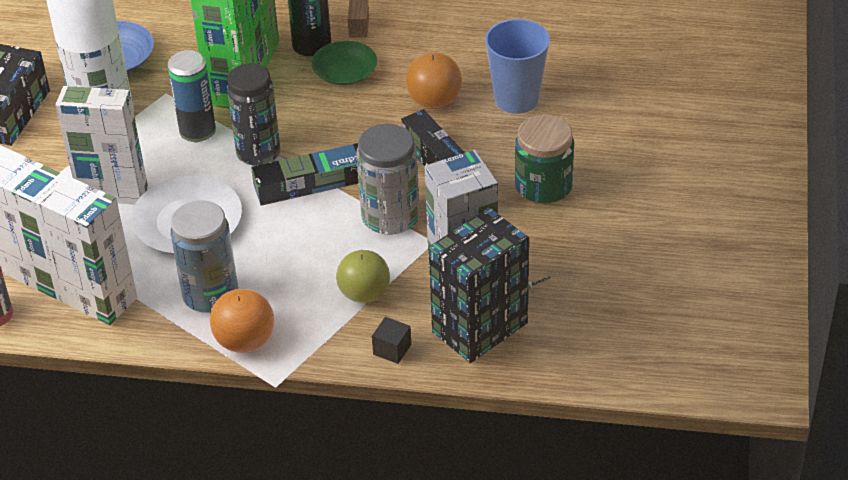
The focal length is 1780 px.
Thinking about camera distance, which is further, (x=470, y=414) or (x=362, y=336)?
(x=470, y=414)

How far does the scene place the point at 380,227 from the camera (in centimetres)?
240.2

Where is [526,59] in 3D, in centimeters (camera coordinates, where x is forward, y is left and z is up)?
(249.4, -14.3, 25.2)

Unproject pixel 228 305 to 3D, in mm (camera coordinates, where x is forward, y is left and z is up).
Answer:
(2234, 245, -82)

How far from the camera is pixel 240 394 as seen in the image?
3.310m

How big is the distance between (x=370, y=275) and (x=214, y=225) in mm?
210

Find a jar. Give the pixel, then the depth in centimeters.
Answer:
[388,179], 233.5 centimeters

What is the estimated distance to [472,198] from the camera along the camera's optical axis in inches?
86.75

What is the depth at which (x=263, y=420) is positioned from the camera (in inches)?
128.56

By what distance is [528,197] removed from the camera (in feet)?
8.021

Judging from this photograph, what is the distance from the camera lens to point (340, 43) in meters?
2.674

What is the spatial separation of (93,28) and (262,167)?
0.977ft

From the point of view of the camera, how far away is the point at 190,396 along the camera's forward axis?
331.0 cm

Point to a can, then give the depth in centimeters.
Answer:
(192, 96), 249.0 centimeters

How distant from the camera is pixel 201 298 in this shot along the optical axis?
2.299 meters

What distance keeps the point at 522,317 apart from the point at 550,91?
1.525 ft

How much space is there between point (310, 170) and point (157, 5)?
498 mm

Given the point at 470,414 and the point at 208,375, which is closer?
the point at 208,375

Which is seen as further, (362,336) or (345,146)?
(345,146)
